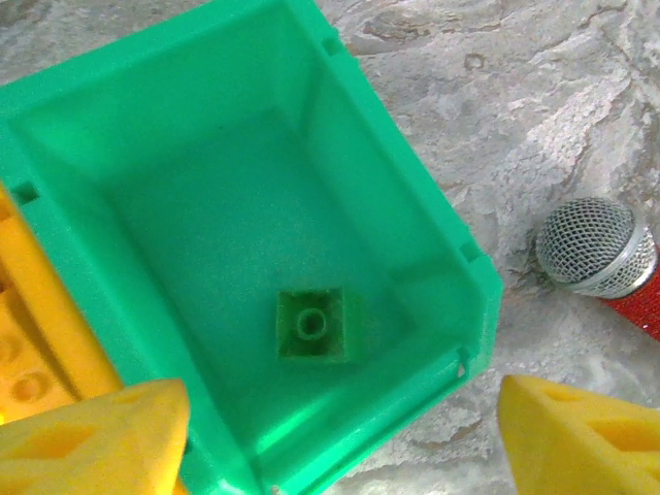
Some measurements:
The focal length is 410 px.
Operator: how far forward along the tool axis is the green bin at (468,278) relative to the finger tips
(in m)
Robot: 0.056 meters
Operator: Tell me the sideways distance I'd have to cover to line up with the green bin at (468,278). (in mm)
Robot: right: 45 millimeters
